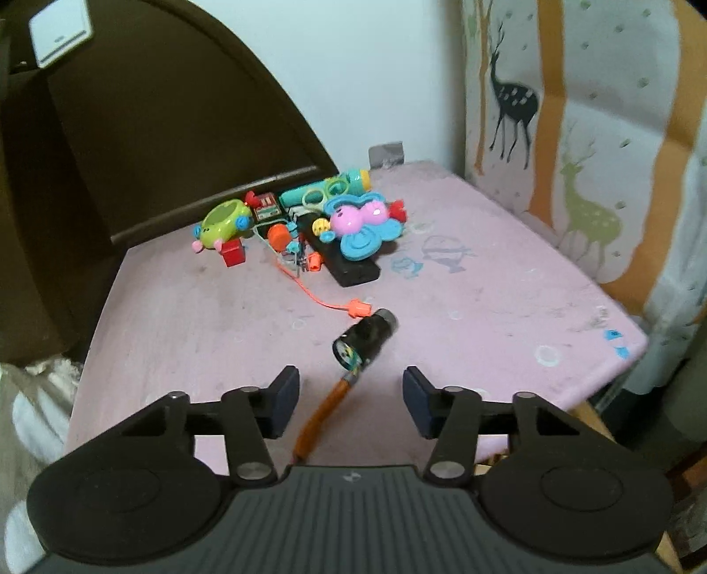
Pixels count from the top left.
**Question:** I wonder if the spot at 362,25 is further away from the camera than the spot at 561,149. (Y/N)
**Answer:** Y

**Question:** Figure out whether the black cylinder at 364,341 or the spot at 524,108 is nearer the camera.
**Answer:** Of the spot at 524,108 and the black cylinder at 364,341, the one in front from the camera's view is the black cylinder at 364,341.

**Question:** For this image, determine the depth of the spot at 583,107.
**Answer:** From the lens, the spot at 583,107 is about 18.1 cm away.

